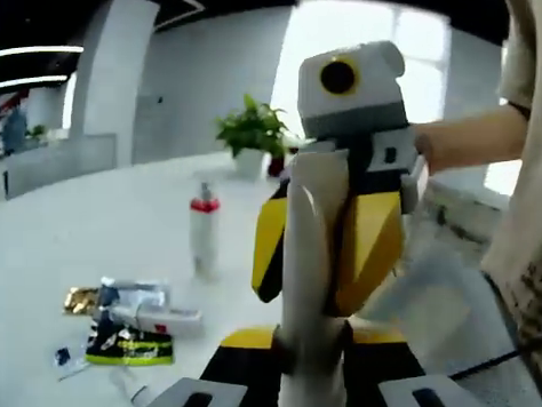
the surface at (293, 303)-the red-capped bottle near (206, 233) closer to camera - the surface at (293, 303)
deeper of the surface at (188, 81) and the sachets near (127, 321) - the surface at (188, 81)
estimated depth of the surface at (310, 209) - 7.4 cm
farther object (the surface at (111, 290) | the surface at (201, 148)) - the surface at (201, 148)
